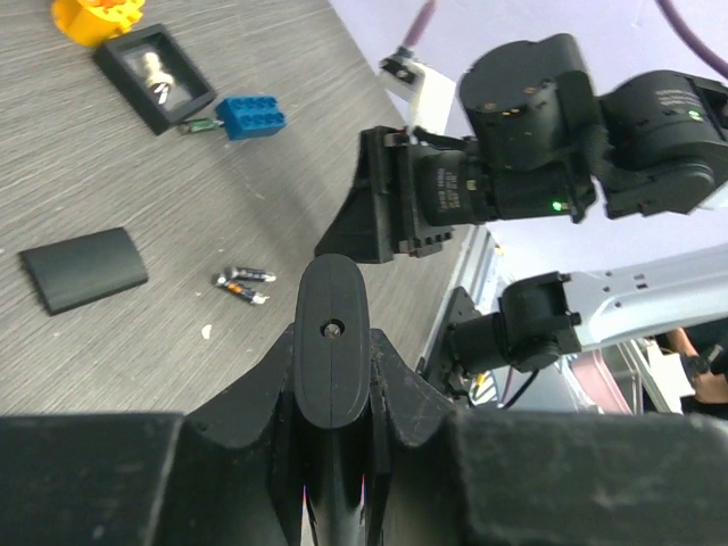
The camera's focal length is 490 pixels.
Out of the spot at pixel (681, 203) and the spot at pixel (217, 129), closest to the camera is the spot at pixel (681, 203).
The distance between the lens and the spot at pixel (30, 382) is 242mm.
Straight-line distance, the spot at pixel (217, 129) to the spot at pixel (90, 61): 107mm.
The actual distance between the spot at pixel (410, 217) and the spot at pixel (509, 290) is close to 217mm.
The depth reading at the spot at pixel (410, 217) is 365mm.
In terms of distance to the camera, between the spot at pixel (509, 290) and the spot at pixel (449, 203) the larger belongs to the spot at pixel (509, 290).
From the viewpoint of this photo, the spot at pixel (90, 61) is 340mm away.
